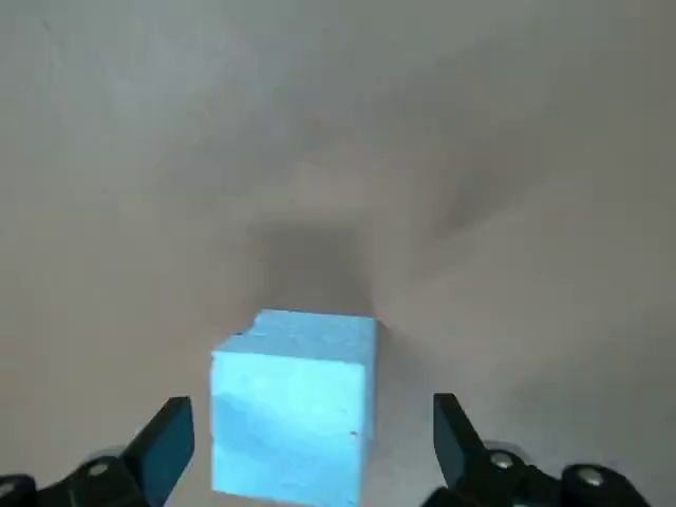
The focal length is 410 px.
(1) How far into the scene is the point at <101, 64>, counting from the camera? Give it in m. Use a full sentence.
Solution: Measured from the camera, the point at <101, 64> is 0.208m away.
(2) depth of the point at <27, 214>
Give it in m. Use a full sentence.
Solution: Looking through the camera, the point at <27, 214> is about 0.226m away.
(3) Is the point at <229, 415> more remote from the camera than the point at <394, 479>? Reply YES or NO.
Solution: NO
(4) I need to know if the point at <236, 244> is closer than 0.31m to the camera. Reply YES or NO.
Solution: YES
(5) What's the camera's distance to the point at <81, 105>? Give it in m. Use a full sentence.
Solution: From the lens, the point at <81, 105> is about 0.212m away.
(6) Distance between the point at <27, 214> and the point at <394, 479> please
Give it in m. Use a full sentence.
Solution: The distance separating the point at <27, 214> and the point at <394, 479> is roughly 0.246m.
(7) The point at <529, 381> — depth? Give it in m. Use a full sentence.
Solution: Looking through the camera, the point at <529, 381> is about 0.196m away.
